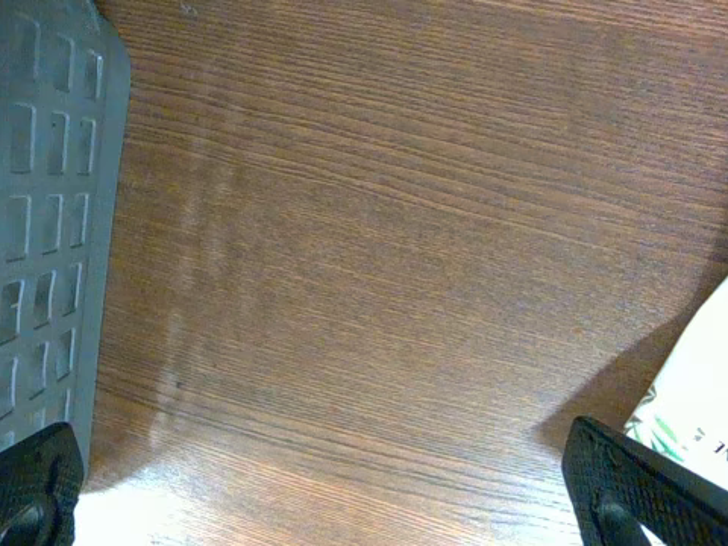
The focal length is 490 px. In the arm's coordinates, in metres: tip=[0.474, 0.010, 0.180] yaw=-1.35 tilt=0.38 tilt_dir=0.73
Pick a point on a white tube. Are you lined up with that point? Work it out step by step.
White tube: pixel (721, 417)
Spot straight below the gripper: (388, 291)
Offset right in the image: about 0.175 m
Offset up in the image: about -0.061 m
Image right, in the arm's axes = (cos(yaw), sin(yaw)) = (cos(-1.35), sin(-1.35)) = (0.219, -0.976)
Image up, in the arm's axes = (-sin(yaw), cos(yaw)) = (0.976, 0.219)
Move = offset right * image right + offset up * image up = 0.175 * (0.219, -0.976) + (-0.061) * (0.976, 0.219) = (-0.021, -0.184) m
New position = tip + move = (0.474, 0.010) + (-0.021, -0.184) = (0.453, -0.174) m
Length of the move = sqrt((-0.021)^2 + (-0.184)^2) = 0.185 m
Lined up (within 0.02 m)? 0.185 >= 0.02, so no
